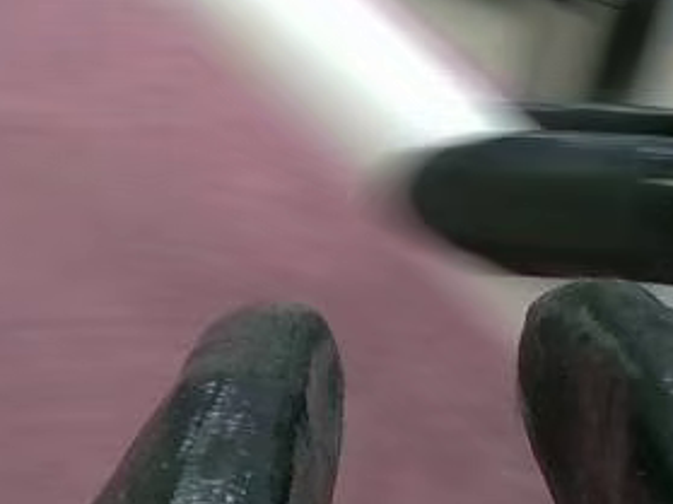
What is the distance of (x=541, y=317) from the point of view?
9.8 cm

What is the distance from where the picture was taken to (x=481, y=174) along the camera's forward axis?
0.548ft

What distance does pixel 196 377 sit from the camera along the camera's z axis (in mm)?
80

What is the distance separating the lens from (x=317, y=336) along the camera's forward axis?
0.091m

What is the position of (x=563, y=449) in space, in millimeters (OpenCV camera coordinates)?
(21, 18, 90)

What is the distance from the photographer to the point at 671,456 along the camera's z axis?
2.56 inches

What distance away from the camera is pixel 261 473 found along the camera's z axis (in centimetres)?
6.5

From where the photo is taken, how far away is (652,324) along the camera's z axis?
81 mm

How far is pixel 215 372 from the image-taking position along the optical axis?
7.9 cm

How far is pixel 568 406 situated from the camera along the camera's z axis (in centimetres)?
8.7
